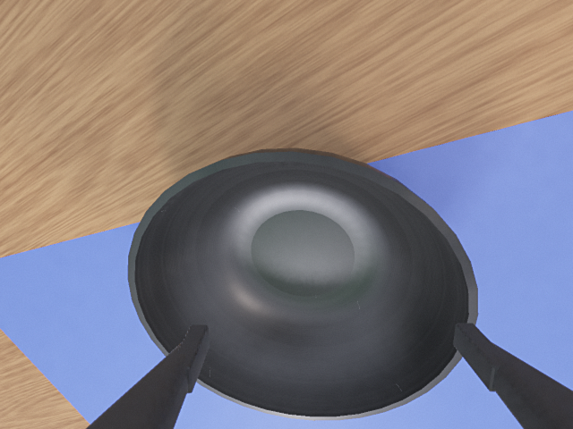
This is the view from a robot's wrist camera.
Centering the claw on pixel (106,25) means moving it 88 millimeters left and 107 millimeters up.
The straight-line distance between the gripper tips and the bowl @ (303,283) is 66 millimeters.
From the viewpoint of this photo, pixel (175,329) is 155 millimeters away.
I need to move sideways to line up with pixel (175,329), and the move is 68 millimeters left.
To bring the jaws onto pixel (319,137) vertically in the wrist view, the gripper should travel 63 millimeters up.
